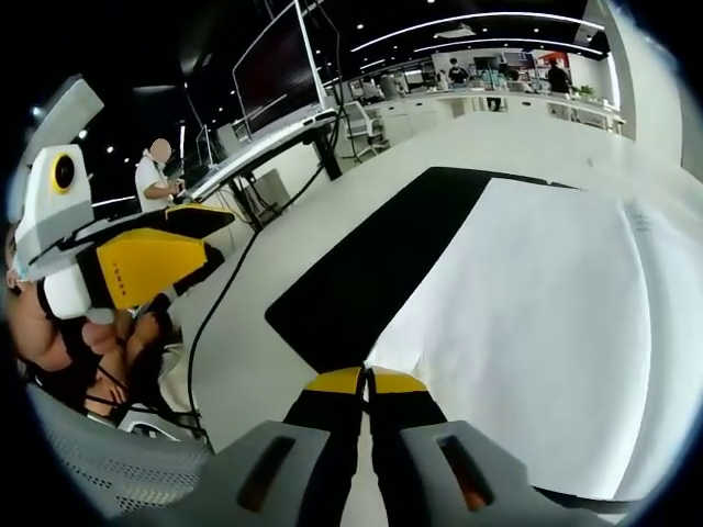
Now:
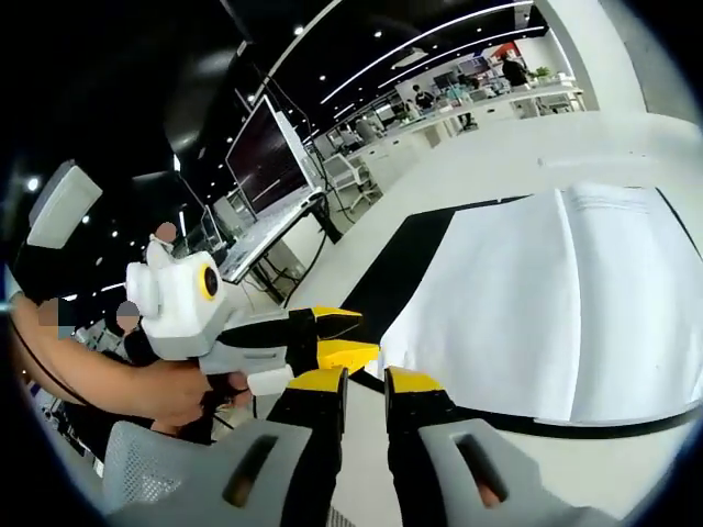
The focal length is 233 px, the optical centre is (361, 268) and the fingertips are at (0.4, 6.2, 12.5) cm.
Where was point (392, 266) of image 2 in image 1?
[406, 217]
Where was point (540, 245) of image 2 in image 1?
[606, 253]
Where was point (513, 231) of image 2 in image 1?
[568, 223]
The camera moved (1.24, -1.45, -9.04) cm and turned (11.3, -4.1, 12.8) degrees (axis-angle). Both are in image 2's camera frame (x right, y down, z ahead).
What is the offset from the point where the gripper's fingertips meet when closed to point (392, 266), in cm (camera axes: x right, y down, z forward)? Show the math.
In image 1: (406, 217)
Lens distortion: small
With the camera's turn undone = (406, 217) rotated by (-11.3, 4.1, -12.8) degrees = (415, 253)
Disparity in x = 415 - 392 = 23 px
Pixels from centre = 415 - 361 = 54 px
Depth = (focal length · move right - pixels from centre · move ahead) / disparity = (233 · 1.24 - 54 · (-9.04)) / 23 = (288.92 - (-488.16)) / 23 = 777.08 / 23 = 33.8 cm
Right of the camera ≈ 4.6 cm
Down from the camera ≈ -0.4 cm
From the fingertips = (right, down, depth) - fingertips = (4.6, -0.4, 33.8) - (0.4, 6.2, 12.5) = (4.2, -6.6, 21.3) cm
Would closing now pinch that exact spot? no
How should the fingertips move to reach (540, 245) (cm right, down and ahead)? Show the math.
In image 1: (606, 253)
Lens distortion: too large to triangulate
Estimated depth ≈ 19.1 cm
Right of the camera ≈ 19.0 cm
Down from the camera ≈ -2.5 cm
From the fingertips = (right, down, depth) - fingertips = (19.0, -2.5, 19.1) - (0.4, 6.2, 12.5) = (18.6, -8.7, 6.6) cm
Would closing now pinch that exact spot? no
